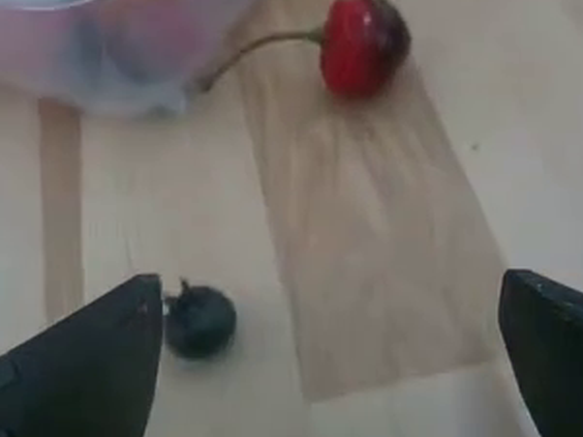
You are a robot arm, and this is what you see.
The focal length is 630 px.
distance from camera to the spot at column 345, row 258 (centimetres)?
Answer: 13.5cm
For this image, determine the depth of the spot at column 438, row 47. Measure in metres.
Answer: 0.165m
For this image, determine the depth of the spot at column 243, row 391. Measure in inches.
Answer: 4.8in
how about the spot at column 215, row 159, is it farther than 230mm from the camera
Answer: nope
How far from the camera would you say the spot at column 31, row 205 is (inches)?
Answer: 6.0in
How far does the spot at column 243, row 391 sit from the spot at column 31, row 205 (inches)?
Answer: 2.8in
